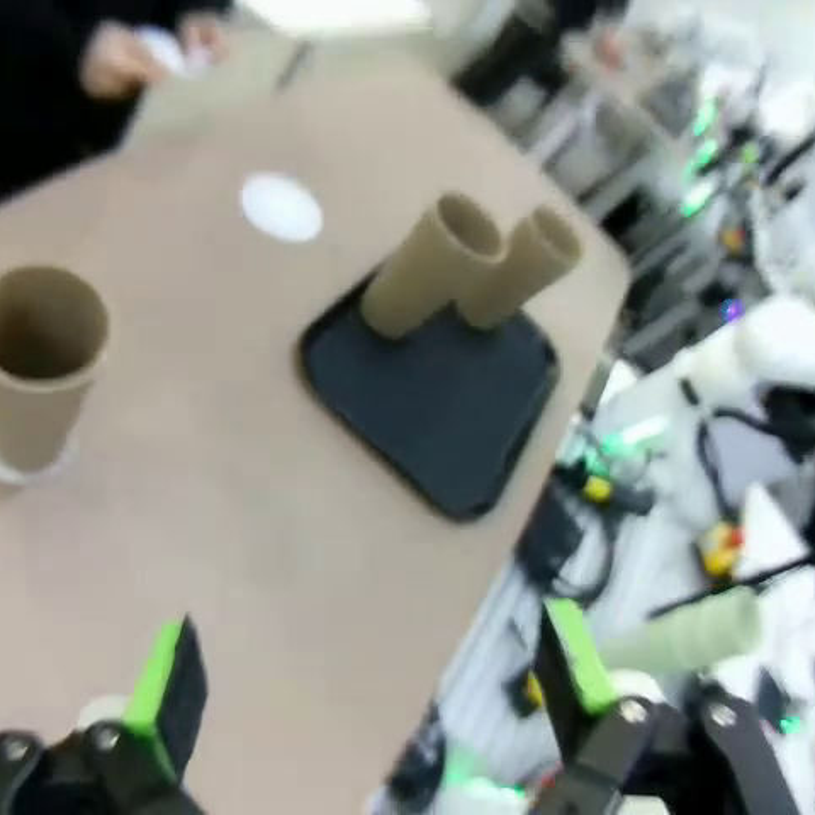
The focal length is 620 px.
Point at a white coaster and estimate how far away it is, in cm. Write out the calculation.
Location: (281, 207)
Edge pixels: (244, 183), (318, 232)
Apparent span = sqrt((318 - 244)^2 + (232 - 183)^2) = 89 px
True span: about 10.3 cm
Depth = focal length * true span / apparent span = 620 * 10.3 / 89 = 71.8 cm
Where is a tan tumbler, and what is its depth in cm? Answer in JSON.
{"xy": [39, 318], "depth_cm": 37.5}
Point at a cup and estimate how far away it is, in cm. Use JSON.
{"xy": [545, 245], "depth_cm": 61.3}
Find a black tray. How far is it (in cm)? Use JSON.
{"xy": [447, 399], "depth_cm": 66.4}
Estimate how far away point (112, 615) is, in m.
0.420
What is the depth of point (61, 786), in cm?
8.0
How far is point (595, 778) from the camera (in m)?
0.074
